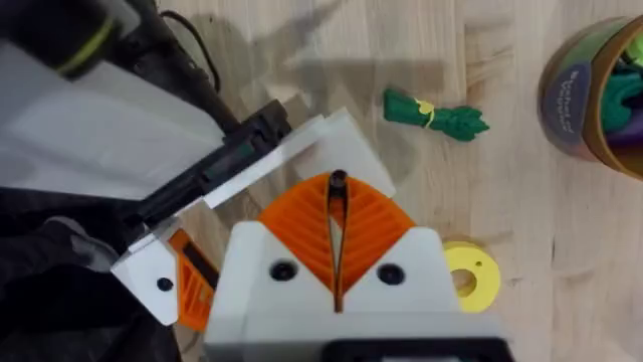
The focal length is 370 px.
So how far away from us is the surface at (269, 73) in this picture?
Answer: It's 366 mm away.
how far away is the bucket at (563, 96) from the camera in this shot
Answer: 321 mm, roughly.
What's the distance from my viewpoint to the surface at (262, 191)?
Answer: About 398 mm.
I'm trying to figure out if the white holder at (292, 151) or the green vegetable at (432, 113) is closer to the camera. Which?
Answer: The white holder, I think.
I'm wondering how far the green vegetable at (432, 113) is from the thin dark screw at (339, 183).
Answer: Roughly 202 mm in a straight line.
